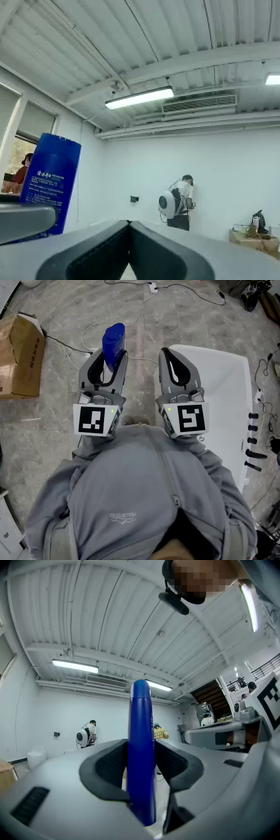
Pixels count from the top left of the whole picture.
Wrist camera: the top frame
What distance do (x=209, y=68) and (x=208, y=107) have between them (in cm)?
69.3

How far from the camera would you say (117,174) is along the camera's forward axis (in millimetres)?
3517

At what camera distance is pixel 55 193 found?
134 millimetres

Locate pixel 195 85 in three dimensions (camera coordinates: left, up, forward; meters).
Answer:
(-0.907, 0.892, 2.281)

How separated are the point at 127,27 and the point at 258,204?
10.946 ft

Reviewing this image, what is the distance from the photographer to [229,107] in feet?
7.763

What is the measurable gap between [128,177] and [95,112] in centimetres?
175.3

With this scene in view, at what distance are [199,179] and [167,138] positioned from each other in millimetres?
1145

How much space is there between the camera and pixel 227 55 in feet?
4.954

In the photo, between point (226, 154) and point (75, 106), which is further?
point (75, 106)

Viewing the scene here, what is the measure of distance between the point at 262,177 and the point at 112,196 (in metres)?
3.235

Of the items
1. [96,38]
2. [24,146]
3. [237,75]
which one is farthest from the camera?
[24,146]

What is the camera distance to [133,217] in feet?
9.726

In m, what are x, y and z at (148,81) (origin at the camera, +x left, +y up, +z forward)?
(-0.148, 0.953, 2.327)

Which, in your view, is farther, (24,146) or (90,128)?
(90,128)

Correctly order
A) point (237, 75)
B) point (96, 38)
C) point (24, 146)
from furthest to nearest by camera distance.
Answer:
point (24, 146) > point (237, 75) > point (96, 38)

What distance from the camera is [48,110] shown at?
106.10 inches

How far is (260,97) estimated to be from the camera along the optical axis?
2241 millimetres

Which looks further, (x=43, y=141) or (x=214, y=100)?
(x=214, y=100)

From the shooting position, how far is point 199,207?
2.507 m

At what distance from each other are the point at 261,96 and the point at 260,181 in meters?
1.518

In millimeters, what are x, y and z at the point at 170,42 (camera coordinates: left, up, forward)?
(-392, 1203, 1623)

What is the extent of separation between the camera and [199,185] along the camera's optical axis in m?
2.642
